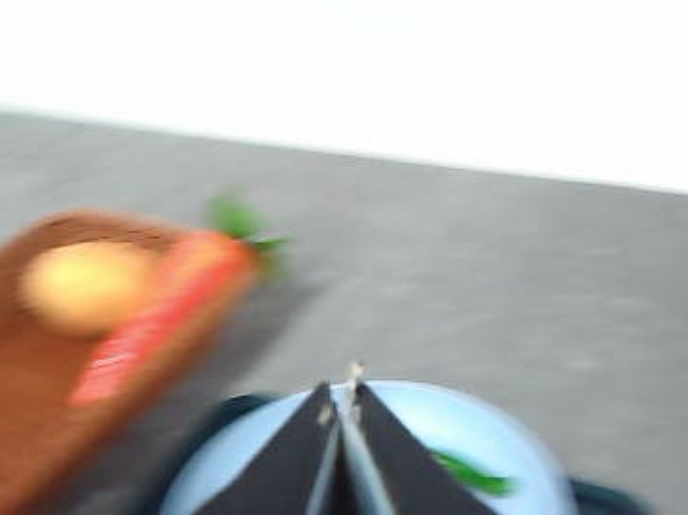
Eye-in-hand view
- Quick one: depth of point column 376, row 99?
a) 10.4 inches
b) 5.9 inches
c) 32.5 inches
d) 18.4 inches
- c
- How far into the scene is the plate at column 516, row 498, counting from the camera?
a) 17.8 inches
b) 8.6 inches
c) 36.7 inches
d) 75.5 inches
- a
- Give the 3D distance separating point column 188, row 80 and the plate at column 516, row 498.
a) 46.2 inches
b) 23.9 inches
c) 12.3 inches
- b
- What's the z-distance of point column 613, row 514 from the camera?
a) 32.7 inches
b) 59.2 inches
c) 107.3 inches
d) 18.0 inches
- d
